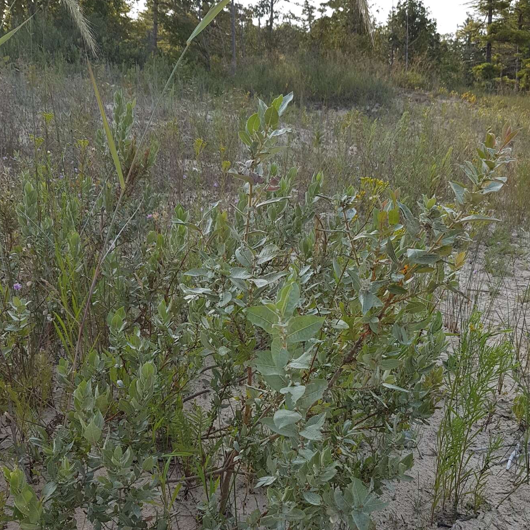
Question: Which is the longer object end to end, the clump of grass at x=469, y=418 or the green grass blade at x=107, y=130?
Answer: It's the clump of grass.

Question: Tell me how far it is between the green grass blade at x=107, y=130 and the clump of grass at x=469, y=418. Roughly is fine.
Answer: It's about 817 mm.

Question: Depth-wise, the green grass blade at x=107, y=130 or the clump of grass at x=469, y=418: which comes first?
Answer: It's the green grass blade.

